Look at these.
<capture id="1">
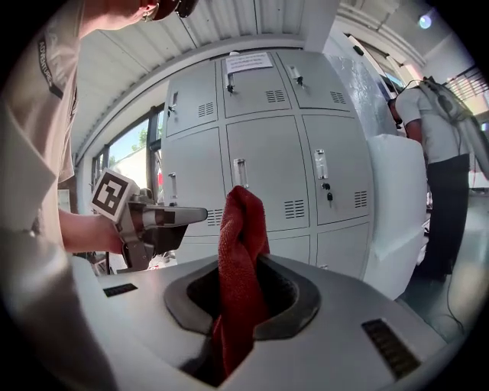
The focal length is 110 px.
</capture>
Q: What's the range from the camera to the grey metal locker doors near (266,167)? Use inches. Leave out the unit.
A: 15.5
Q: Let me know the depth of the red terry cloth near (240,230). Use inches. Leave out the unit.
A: 4.0
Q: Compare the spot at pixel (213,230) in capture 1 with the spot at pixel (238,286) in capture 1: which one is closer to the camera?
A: spot at pixel (238,286) in capture 1
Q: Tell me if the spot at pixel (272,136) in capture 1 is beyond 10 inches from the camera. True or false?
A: True.
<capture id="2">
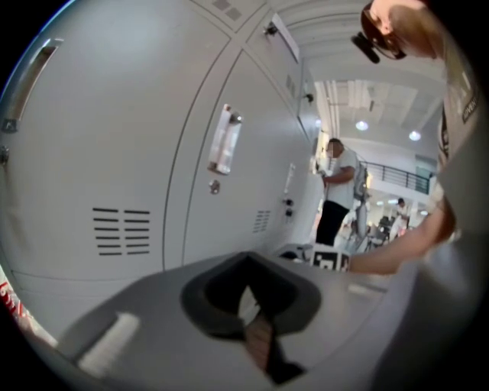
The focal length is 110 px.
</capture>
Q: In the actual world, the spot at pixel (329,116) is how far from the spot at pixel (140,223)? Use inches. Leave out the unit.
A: 266.9
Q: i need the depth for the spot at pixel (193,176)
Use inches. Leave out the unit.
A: 5.8
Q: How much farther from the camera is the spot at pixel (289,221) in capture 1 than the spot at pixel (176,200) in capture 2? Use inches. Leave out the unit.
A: 10.1
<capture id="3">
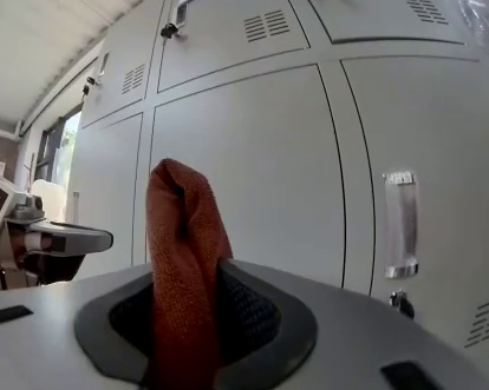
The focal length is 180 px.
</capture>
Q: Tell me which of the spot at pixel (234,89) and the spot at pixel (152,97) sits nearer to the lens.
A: spot at pixel (234,89)
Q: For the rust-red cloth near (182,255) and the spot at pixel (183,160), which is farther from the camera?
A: spot at pixel (183,160)
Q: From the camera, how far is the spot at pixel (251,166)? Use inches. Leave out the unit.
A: 8.4
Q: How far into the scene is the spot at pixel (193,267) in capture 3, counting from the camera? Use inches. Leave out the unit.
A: 3.5
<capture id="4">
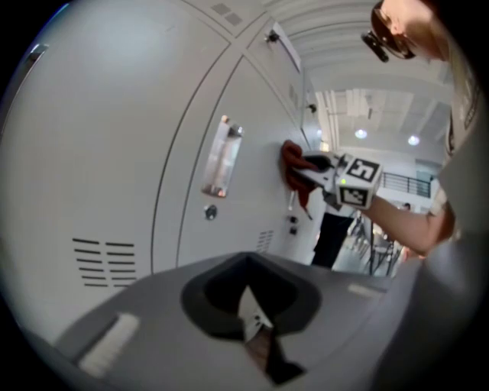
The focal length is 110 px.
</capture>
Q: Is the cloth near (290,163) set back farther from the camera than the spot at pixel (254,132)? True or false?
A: True.
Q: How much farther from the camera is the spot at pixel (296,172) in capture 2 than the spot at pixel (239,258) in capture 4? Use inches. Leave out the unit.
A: 13.6
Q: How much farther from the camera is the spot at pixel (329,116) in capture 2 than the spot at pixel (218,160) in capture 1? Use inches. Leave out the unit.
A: 143.7
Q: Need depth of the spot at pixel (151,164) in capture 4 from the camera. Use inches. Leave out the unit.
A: 3.5
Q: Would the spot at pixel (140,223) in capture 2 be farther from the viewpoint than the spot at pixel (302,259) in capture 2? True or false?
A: False.
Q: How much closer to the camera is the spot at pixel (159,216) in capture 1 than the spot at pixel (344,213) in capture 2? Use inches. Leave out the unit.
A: 31.5
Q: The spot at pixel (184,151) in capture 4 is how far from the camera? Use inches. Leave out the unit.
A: 4.4
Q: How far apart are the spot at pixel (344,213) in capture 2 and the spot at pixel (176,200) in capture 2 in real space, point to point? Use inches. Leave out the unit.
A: 54.1
